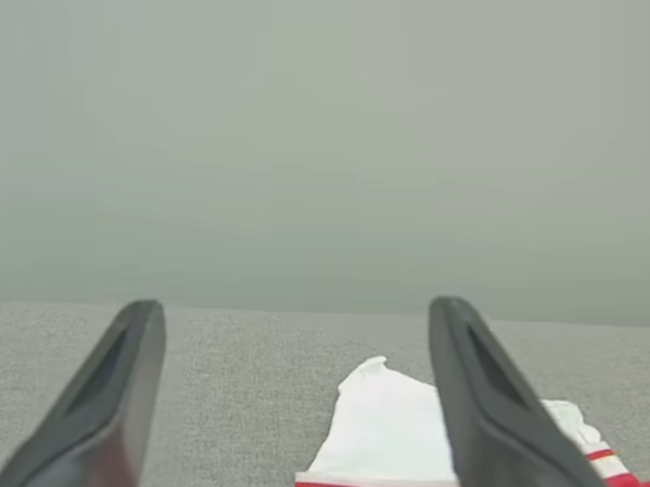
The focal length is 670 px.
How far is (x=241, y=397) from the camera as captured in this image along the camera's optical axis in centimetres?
35.1

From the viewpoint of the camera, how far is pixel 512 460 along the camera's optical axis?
0.264ft

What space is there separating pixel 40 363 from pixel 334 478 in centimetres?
18.1

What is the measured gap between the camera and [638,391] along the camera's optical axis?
0.40m

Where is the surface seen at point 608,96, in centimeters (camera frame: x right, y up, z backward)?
(24.1, 12.5, -59.6)

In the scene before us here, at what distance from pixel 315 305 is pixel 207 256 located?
12.0cm

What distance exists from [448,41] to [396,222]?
0.17 meters

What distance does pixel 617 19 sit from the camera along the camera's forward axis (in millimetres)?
570

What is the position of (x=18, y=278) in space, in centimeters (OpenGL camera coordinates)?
(-31.3, -3.5, -65.8)

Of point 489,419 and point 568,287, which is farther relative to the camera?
point 568,287

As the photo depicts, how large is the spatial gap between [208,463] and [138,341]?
0.23 meters

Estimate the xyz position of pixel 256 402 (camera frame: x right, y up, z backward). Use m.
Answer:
(-0.036, -0.084, -0.348)

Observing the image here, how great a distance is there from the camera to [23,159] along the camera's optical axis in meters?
0.60

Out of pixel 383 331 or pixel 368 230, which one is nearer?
pixel 383 331

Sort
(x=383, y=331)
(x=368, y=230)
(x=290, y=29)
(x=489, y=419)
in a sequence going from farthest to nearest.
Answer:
1. (x=368, y=230)
2. (x=290, y=29)
3. (x=383, y=331)
4. (x=489, y=419)

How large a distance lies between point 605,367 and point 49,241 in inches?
19.73

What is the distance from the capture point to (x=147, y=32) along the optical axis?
561mm

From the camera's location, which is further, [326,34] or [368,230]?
[368,230]

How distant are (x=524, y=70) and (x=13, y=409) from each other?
476 mm

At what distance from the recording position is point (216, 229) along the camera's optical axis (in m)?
0.64

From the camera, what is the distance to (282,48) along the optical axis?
22.47 inches

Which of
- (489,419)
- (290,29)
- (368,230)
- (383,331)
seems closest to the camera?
(489,419)

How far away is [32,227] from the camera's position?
634mm
